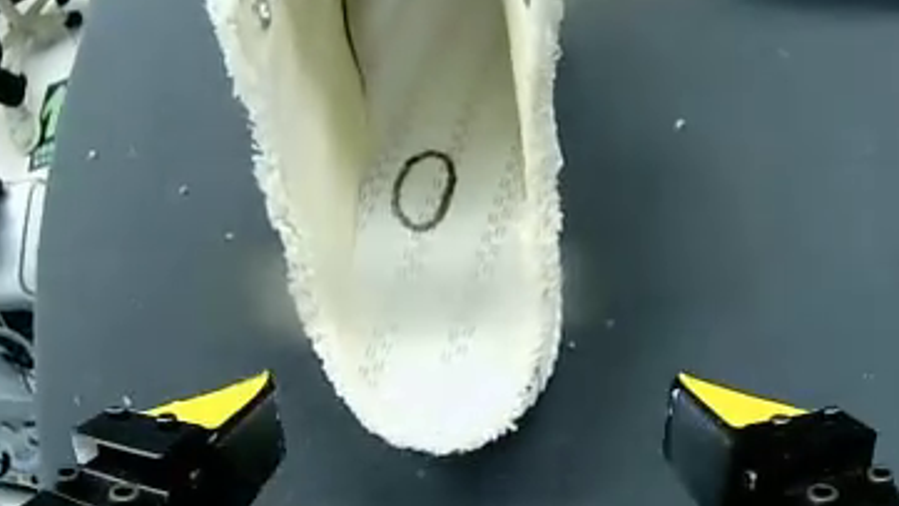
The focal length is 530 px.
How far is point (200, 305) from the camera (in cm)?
18.7
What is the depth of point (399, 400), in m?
0.144
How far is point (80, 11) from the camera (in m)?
1.218
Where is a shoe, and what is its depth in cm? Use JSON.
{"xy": [402, 110], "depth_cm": 20.7}
